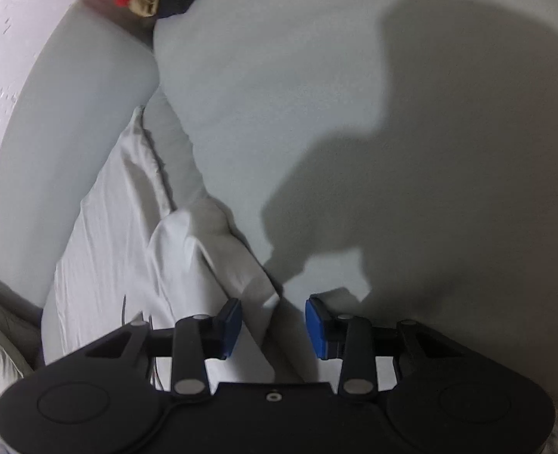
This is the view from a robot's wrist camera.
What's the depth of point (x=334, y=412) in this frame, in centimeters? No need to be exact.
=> 5
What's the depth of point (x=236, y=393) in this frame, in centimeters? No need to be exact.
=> 5
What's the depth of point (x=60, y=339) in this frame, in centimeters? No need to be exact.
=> 41
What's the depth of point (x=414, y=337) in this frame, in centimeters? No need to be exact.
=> 8
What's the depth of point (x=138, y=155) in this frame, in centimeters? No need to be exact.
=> 34
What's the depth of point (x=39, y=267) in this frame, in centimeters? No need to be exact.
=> 49
